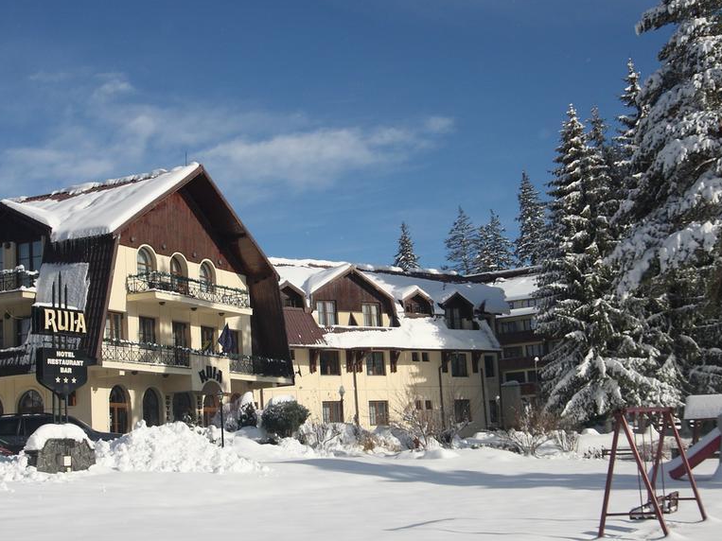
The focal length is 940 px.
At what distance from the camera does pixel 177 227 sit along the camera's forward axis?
38.2m

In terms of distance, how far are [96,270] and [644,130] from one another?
18990 millimetres

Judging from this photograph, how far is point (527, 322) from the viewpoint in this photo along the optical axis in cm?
5551

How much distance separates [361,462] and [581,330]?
61.1 ft

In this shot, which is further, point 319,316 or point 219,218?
point 319,316

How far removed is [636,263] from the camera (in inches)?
1082

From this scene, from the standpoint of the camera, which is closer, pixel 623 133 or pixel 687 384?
pixel 687 384

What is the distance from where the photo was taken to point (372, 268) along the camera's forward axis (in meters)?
59.1

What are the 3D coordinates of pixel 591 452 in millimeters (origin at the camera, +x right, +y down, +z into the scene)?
(7004, 5526, 28225)

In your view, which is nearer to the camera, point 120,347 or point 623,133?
point 120,347

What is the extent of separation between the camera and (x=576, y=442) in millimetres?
28970

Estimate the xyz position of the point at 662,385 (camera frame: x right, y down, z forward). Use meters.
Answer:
(11.94, 4.55, 36.83)

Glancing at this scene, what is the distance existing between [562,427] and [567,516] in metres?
17.2

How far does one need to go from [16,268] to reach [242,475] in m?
18.9

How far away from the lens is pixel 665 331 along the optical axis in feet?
138

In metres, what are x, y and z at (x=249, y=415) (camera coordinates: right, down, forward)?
(-4.36, 5.68, 36.64)

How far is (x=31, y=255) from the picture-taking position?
3529 cm

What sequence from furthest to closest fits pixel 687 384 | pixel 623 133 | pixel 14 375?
pixel 623 133, pixel 687 384, pixel 14 375

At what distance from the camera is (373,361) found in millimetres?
49794

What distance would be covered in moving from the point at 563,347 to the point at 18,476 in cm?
2624

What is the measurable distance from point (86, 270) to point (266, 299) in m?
10.7

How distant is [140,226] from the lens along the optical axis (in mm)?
35874

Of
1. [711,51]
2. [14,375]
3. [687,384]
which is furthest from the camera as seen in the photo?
[687,384]
